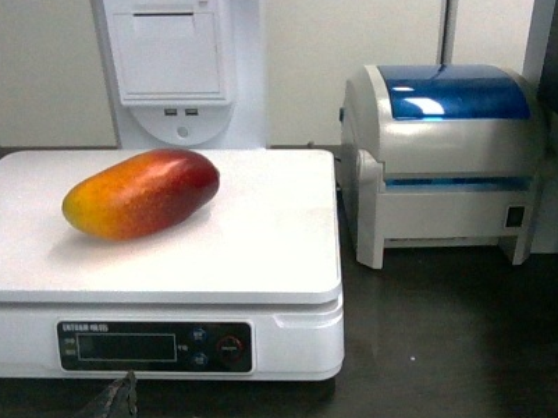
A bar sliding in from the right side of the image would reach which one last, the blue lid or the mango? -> the mango
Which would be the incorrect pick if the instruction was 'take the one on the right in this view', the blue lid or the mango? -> the mango
